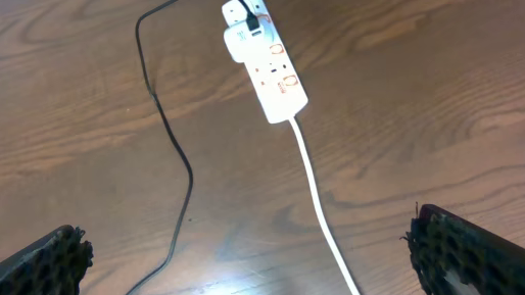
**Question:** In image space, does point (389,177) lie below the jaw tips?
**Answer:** No.

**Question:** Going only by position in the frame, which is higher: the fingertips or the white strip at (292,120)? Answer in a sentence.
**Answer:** The white strip at (292,120) is higher in the frame.

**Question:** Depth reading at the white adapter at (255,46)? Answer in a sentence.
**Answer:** The white adapter at (255,46) has a depth from the camera of 47.3 centimeters.

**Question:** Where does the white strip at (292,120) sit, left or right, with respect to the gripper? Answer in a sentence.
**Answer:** In the photo, the white strip at (292,120) is found to the right of the gripper.

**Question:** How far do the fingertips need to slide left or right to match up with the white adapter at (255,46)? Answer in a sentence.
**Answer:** I need to move sideways to line up with the white adapter at (255,46), and the move is 2.5 centimeters right.

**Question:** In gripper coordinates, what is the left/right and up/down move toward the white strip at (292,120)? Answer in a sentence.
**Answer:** The sideways and vertical offset from the gripper's axis to the white strip at (292,120) is 8.1 centimeters right and 13.2 centimeters down.

